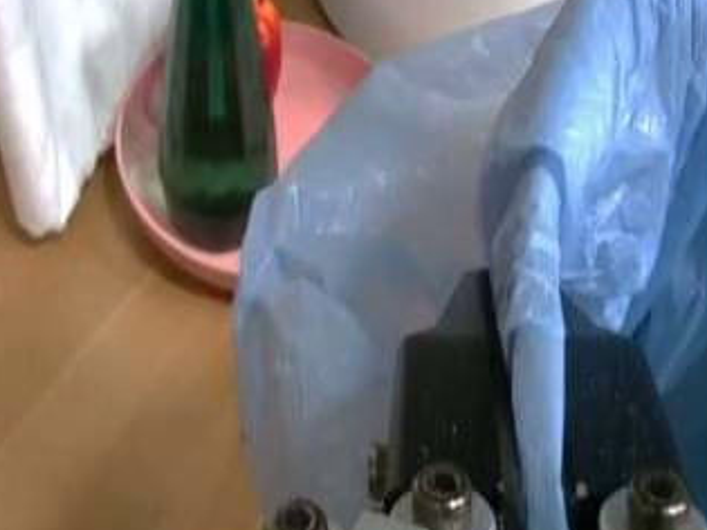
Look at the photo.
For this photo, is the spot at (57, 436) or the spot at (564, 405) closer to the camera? the spot at (564, 405)
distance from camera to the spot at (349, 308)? 16.4cm
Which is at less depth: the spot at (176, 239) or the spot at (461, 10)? the spot at (176, 239)
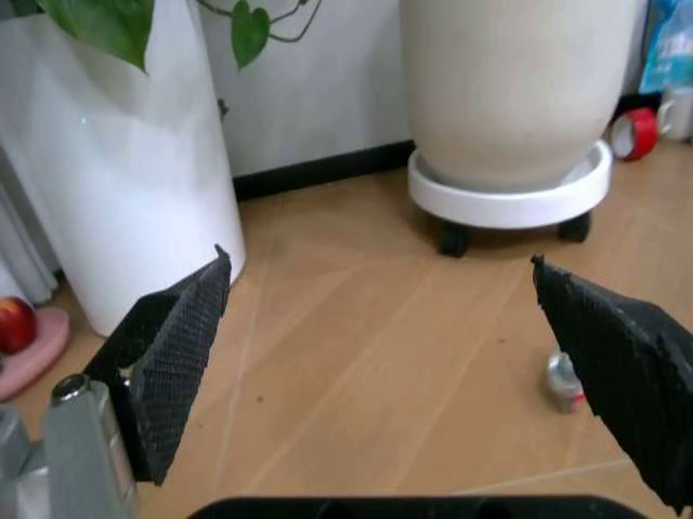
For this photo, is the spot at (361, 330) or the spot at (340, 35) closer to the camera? the spot at (361, 330)
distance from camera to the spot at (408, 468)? 40.8cm
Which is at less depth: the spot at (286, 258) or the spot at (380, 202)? the spot at (286, 258)
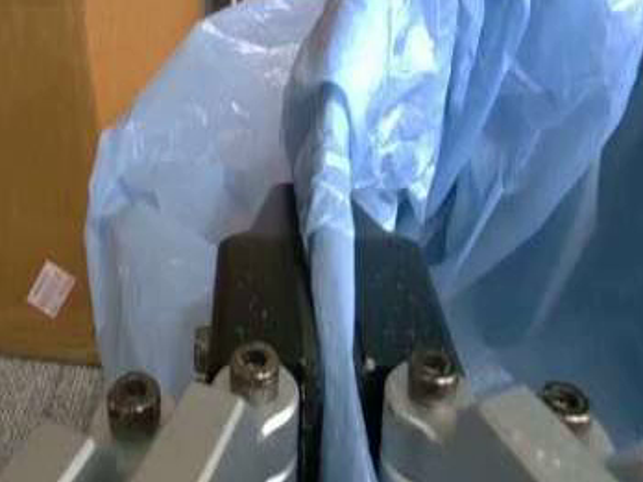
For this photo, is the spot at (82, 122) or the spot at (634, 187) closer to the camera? the spot at (634, 187)
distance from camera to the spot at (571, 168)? 19.3cm
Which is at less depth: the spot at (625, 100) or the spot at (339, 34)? the spot at (339, 34)
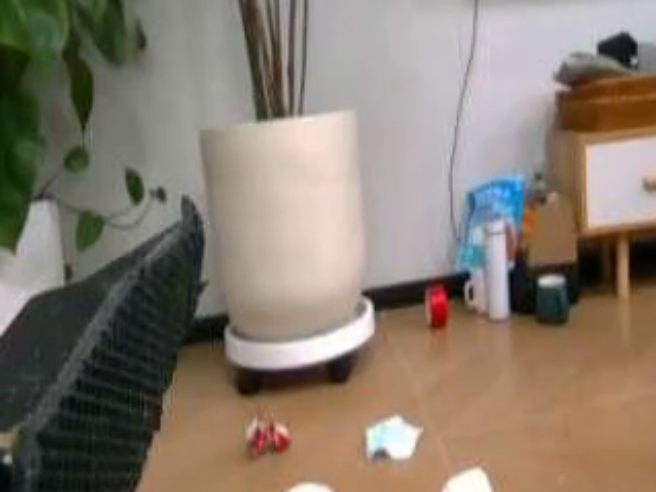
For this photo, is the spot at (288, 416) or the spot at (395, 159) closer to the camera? the spot at (288, 416)
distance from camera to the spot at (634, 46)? 187.8cm
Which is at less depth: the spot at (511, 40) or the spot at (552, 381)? the spot at (552, 381)
